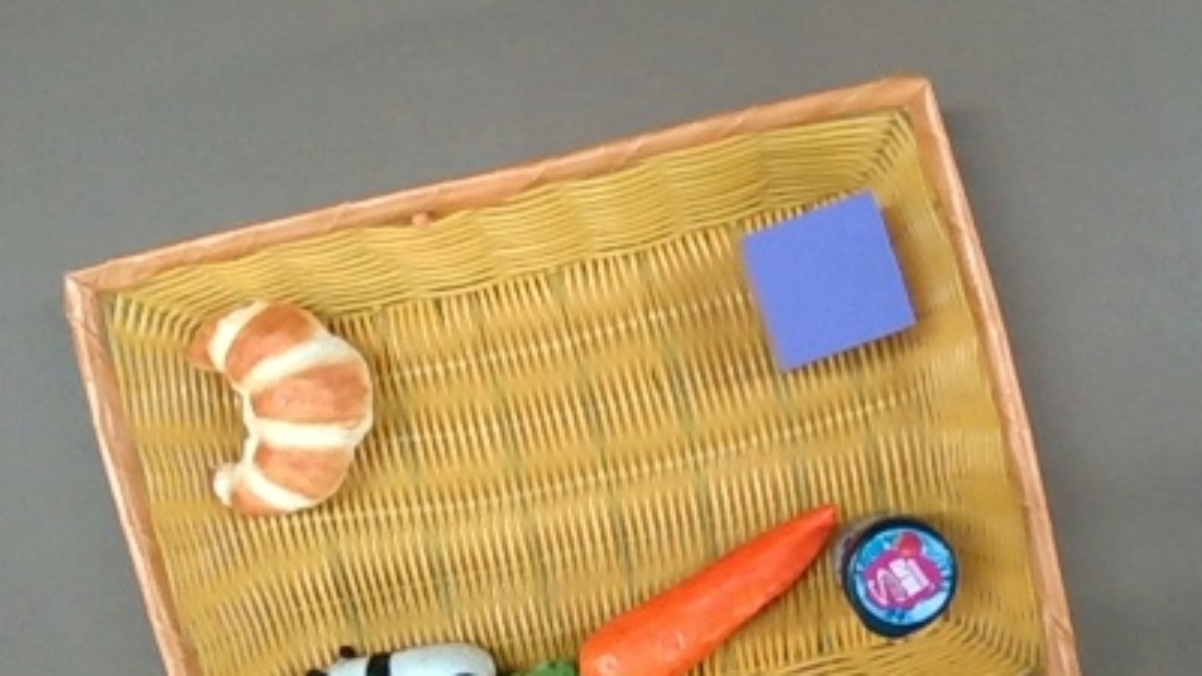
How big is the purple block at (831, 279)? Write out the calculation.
True size ~ 6.1 cm
Edges: (761, 303), (895, 258)
Size in pixels = sqrt((895 - 761)**2 + (303 - 258)**2) = 141 px
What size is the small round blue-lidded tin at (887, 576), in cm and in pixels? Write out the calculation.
True size ~ 4.9 cm
Edges: (839, 576), (957, 576)
Size in pixels = 957 - 839 = 118 px
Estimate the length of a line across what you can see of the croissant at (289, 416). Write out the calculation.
True size ~ 9.5 cm
Edges: (269, 304), (306, 508)
Size in pixels = sqrt((306 - 269)**2 + (508 - 304)**2) = 207 px
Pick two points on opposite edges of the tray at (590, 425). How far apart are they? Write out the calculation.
True size ~ 39.5 cm
Edges: (141, 586), (1012, 380)
Size in pixels = sqrt((1012 - 141)**2 + (586 - 380)**2) = 895 px
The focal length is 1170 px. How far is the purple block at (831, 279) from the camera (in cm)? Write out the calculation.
Distance from the camera = focal length * true size / size in pixels = 1170 * 6.1 / 141 = 50.6 cm
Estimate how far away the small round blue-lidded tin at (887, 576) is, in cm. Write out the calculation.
Distance from the camera = focal length * true size / size in pixels = 1170 * 4.9 / 118 = 48.6 cm
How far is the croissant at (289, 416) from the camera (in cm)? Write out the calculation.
Distance from the camera = focal length * true size / size in pixels = 1170 * 9.5 / 207 = 53.7 cm
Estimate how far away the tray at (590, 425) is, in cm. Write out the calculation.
Distance from the camera = focal length * true size / size in pixels = 1170 * 39.5 / 895 = 51.6 cm
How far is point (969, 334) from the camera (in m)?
0.512
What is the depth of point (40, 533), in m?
0.580
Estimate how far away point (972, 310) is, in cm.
50.5
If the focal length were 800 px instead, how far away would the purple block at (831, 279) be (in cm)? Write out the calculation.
Distance from the camera = focal length * true size / size in pixels = 800 * 6.1 / 141 = 34.6 cm
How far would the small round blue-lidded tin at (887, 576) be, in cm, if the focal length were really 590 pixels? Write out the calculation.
Distance from the camera = focal length * true size / size in pixels = 590 * 4.9 / 118 = 24.5 cm
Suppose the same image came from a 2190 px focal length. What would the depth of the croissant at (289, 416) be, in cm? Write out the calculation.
Distance from the camera = focal length * true size / size in pixels = 2190 * 9.5 / 207 = 100.5 cm
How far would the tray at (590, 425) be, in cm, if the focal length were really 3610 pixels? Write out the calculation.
Distance from the camera = focal length * true size / size in pixels = 3610 * 39.5 / 895 = 159.3 cm
